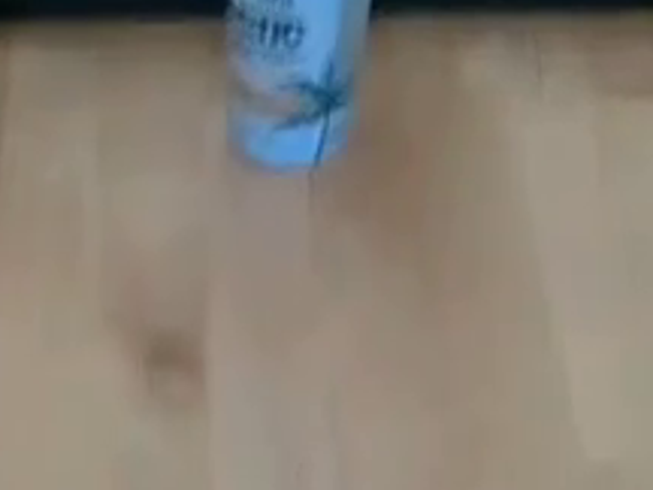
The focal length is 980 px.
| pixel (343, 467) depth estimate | 0.37 metres |
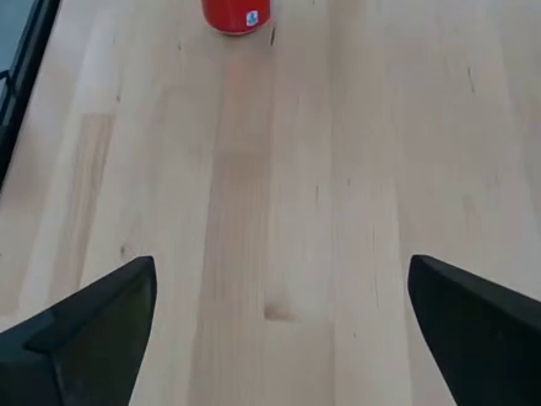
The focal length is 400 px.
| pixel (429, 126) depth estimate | 0.32 metres |
